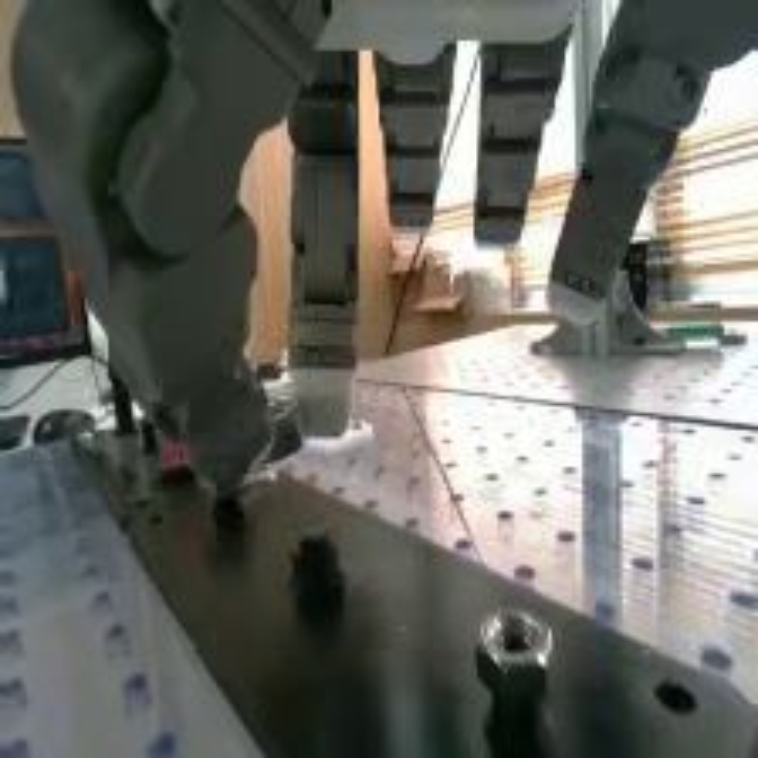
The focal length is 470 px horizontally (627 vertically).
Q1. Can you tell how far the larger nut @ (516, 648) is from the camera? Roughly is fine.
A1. It's 9 centimeters away.

